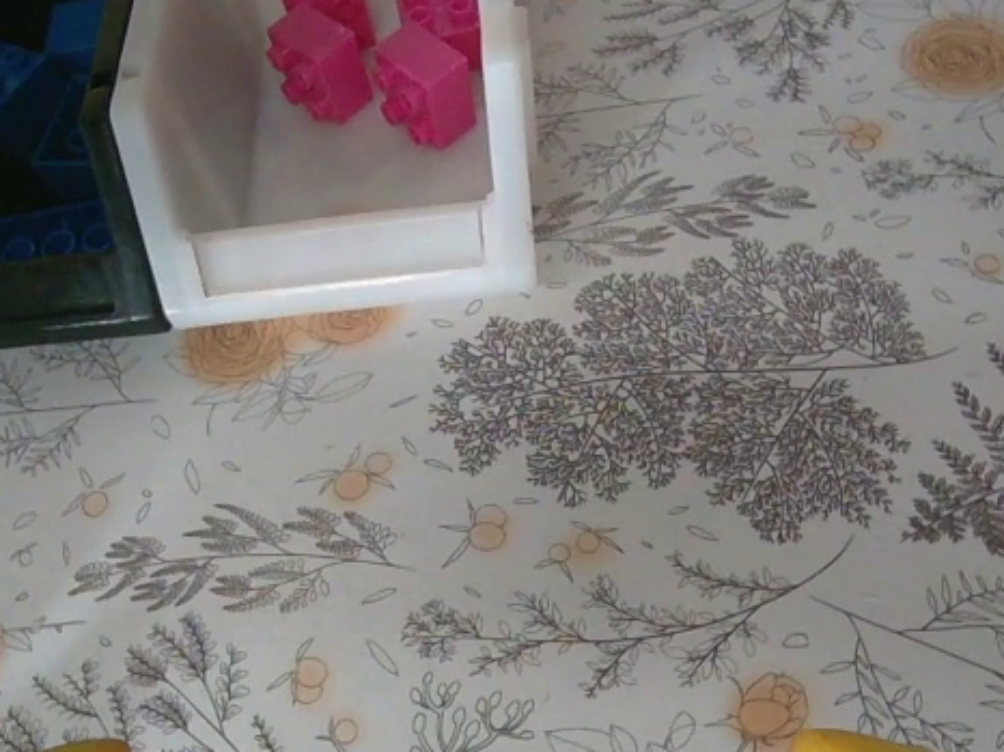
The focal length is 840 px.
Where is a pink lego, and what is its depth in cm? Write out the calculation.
Pixel: (313, 50)
Edge pixels: (294, 9), (343, 121)
Size in the image = sqrt((343 - 294)^2 + (121 - 9)^2) = 122 px
Actual size ≈ 4.4 cm
Depth = focal length * actual size / size in the image = 840 * 4.4 / 122 = 30.3 cm
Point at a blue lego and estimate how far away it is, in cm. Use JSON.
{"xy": [74, 26], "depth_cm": 33.9}
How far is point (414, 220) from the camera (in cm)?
25.6
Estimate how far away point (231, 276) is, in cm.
26.5
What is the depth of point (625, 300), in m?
0.284
